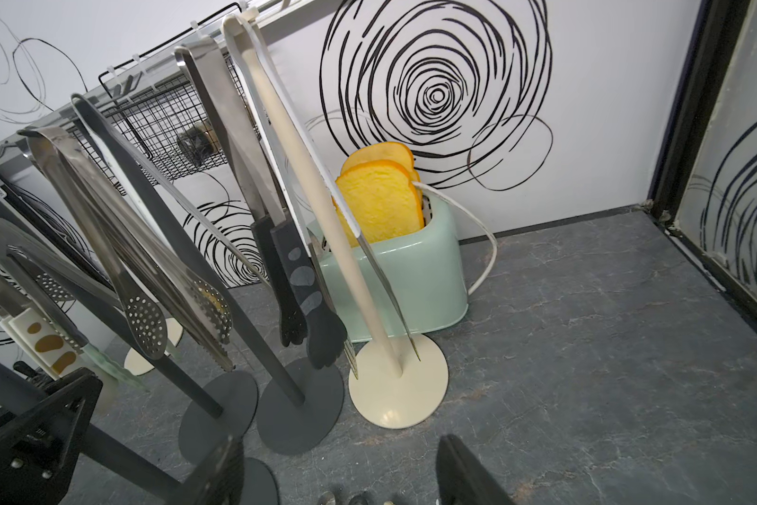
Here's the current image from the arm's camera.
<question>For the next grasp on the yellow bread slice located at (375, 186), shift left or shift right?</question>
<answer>right</answer>
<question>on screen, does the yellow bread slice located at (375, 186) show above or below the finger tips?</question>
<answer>above</answer>
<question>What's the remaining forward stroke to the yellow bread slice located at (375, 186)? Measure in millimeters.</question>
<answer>325 millimeters</answer>
